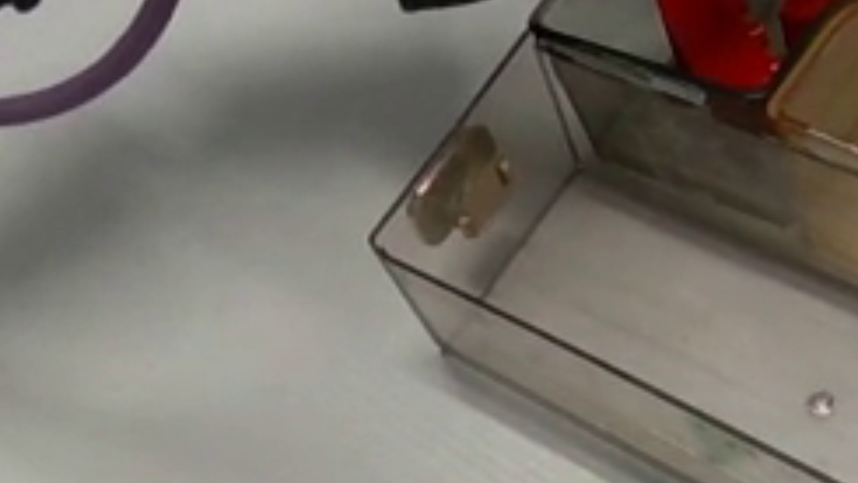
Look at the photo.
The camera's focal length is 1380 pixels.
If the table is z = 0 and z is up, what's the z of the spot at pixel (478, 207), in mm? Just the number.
33
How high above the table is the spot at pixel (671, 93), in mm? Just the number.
64
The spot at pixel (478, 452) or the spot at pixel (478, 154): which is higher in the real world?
spot at pixel (478, 154)
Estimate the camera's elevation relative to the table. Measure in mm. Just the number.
370
